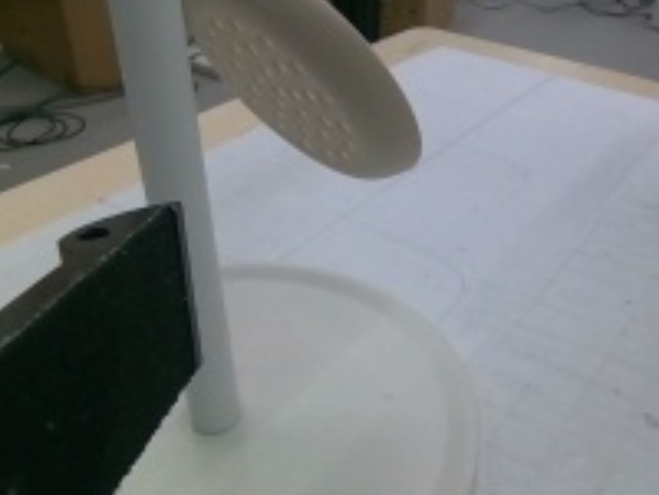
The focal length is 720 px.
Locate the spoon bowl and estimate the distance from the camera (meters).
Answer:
(301, 77), 0.233 meters

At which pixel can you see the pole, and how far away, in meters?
(153, 113), 0.217 meters

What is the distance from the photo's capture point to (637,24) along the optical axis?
2913 mm

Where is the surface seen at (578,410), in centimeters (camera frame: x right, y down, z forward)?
(10.9, 7.2, 30.5)

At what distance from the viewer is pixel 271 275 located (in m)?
0.38

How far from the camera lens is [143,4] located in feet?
0.66

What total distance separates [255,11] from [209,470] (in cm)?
16.7

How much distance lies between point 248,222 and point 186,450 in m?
0.18

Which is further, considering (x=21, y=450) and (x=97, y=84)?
(x=97, y=84)

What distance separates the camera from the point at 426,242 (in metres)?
0.42

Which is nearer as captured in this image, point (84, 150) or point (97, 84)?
point (84, 150)

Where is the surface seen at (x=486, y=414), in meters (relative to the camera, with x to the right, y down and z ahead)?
(0.068, 0.072, 0.308)

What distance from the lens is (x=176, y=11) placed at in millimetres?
207

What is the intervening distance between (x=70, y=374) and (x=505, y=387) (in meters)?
0.27

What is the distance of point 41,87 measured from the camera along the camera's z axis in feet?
7.63

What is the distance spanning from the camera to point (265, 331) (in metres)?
0.35

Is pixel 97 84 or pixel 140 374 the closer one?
pixel 140 374

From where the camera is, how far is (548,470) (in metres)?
0.28

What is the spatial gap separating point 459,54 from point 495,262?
1.185ft
